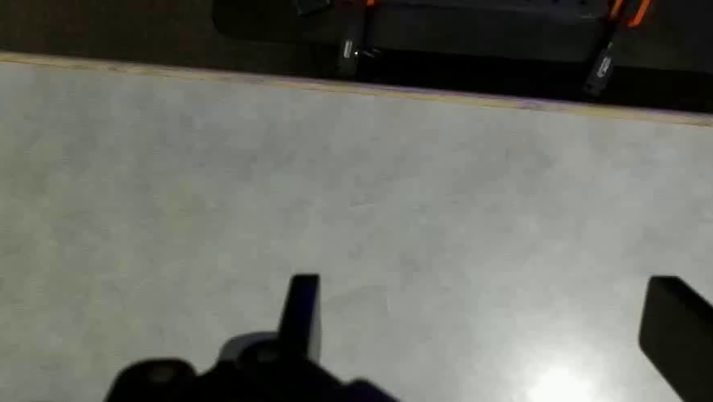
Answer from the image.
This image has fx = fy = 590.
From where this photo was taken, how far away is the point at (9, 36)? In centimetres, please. The point at (9, 36) sits about 149.0 cm away.
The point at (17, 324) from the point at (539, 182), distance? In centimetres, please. They're about 61.1 cm apart.
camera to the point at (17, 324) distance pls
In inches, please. About 27.8 in.
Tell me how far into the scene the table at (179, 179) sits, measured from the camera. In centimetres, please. Roughly 64.9 cm from the viewpoint.
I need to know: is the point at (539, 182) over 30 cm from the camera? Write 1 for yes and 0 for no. 1
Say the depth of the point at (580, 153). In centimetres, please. Looks like 56.4 cm.
